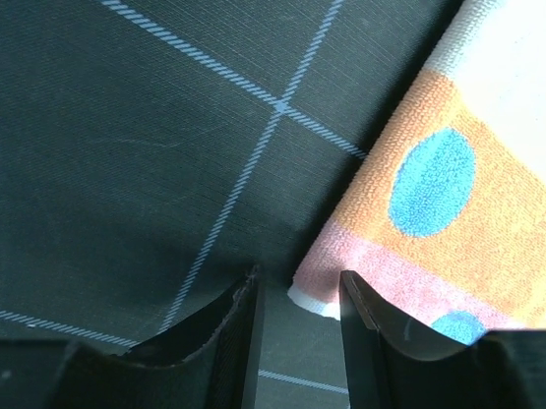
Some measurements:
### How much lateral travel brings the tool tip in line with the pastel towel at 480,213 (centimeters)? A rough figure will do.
Maybe 8 cm right.

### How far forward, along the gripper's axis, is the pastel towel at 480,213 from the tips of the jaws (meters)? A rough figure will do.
Roughly 0.03 m.

